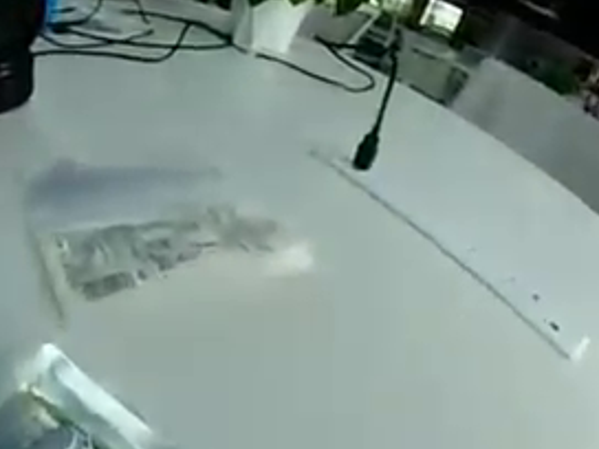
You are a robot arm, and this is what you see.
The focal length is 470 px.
line length the spot at pixel [567, 214] to the spot at pixel [203, 23] (centimetres)	84.6
farther-by the spot at pixel [203, 23] vs the spot at pixel [567, 214] (centimetres)	37.3
the spot at pixel [89, 221] distance to camera (centimetres)	25.7
camera-to-spot at pixel [157, 207] distance (centimetres)	28.9
depth reading for the spot at pixel [150, 232] (centimetres)	26.3
